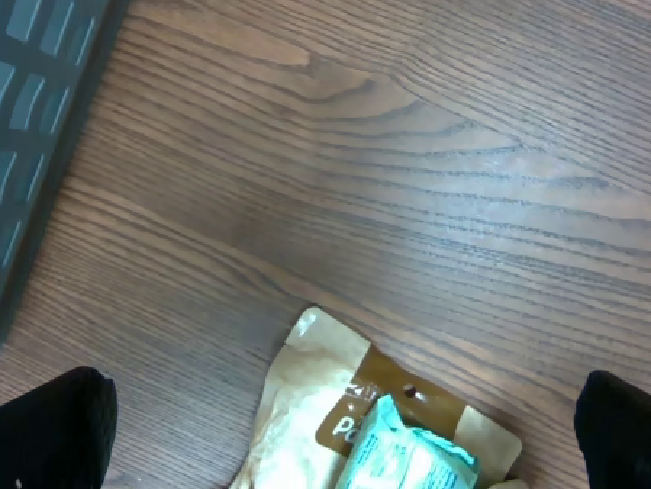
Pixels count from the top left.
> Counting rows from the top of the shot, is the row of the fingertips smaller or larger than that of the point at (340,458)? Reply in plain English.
The row number is smaller for the fingertips.
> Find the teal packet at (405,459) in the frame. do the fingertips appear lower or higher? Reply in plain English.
The fingertips are higher in the frame.
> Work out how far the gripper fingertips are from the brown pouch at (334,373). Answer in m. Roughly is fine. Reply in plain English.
0.18 m in a straight line.
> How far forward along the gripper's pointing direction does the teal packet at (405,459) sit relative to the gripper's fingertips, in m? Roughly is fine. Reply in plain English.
Approximately 0.10 m.
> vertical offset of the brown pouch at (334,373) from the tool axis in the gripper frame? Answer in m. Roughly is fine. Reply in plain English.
Move the gripper 0.12 m down.
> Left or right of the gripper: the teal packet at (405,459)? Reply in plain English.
Right, I think.
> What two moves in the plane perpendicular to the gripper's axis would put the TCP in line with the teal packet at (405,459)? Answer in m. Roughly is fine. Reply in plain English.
Move the gripper 0.04 m right and 0.15 m down.
